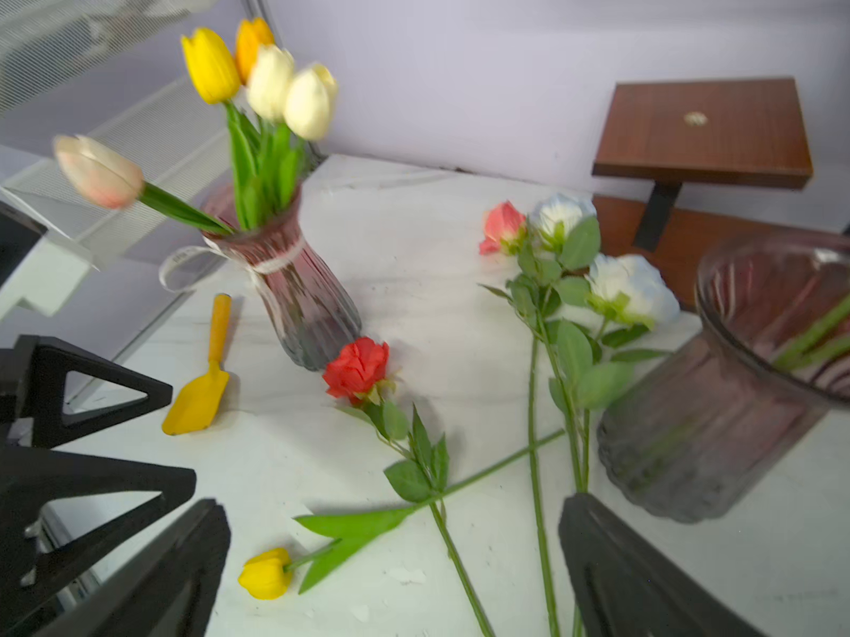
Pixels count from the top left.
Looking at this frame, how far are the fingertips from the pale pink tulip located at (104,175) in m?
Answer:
0.261 m
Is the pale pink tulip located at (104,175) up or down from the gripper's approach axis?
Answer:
up
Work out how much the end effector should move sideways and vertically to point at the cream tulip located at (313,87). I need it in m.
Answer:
0.053 m to the left, 0.106 m up
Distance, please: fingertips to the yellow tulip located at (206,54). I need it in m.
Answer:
0.311 m
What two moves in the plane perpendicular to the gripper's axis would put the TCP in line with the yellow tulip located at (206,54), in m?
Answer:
0.137 m to the left, 0.128 m up
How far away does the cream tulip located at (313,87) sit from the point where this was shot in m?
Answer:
0.233 m
